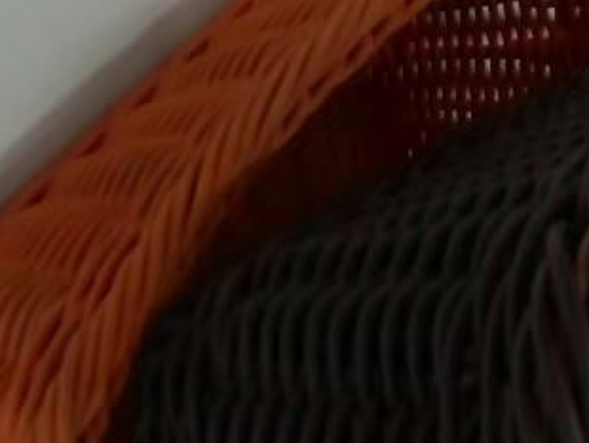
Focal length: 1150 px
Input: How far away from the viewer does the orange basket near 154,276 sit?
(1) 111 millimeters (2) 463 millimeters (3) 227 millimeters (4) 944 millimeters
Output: 3
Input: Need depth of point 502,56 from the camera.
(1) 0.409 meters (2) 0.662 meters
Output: 1
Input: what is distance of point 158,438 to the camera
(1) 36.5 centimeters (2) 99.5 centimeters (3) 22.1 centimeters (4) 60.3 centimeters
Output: 3
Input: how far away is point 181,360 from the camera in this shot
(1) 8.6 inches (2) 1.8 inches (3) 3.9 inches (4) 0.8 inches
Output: 1
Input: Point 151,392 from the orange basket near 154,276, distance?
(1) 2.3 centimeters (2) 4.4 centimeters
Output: 1
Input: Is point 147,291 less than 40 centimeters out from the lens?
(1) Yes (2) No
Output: 1
